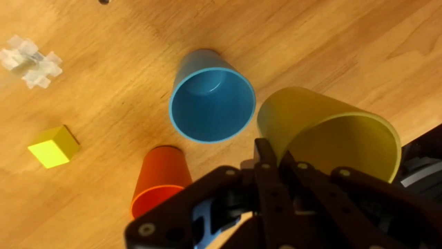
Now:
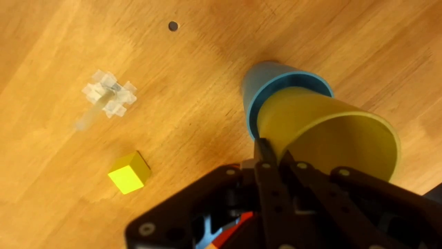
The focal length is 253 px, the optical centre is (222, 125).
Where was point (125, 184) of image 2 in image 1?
[48, 159]
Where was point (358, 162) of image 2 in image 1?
moved
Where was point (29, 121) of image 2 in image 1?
out of view
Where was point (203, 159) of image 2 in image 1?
[136, 139]
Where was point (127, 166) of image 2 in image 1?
[50, 140]
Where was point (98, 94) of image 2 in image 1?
[16, 62]
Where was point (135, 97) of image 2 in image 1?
[60, 70]
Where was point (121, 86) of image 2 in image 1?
[44, 56]
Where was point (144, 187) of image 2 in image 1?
[72, 161]
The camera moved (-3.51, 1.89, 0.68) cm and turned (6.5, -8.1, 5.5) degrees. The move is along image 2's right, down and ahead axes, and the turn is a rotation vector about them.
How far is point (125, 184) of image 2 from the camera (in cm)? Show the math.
Same point in image 1: (48, 159)
Lens distortion: small
Without the rotation = (48, 159) rotated by (-6.5, 8.1, -5.5) degrees = (98, 199)
Parallax in x = 98 - 125 = -27 px
Pixels from centre = 98 - 222 = -124 px
Depth = (focal length × move right - pixels from centre × move ahead) / parallax = (253 × (-3.51) - (-124) × 0.68) / (-27) = (-888.03 - (-84.32)) / (-27) = -803.71 / (-27) = 29.8 cm
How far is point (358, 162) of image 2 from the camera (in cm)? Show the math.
Same point in image 1: it moved, so can't triangulate
Depth by eye ≈ 17.6 cm
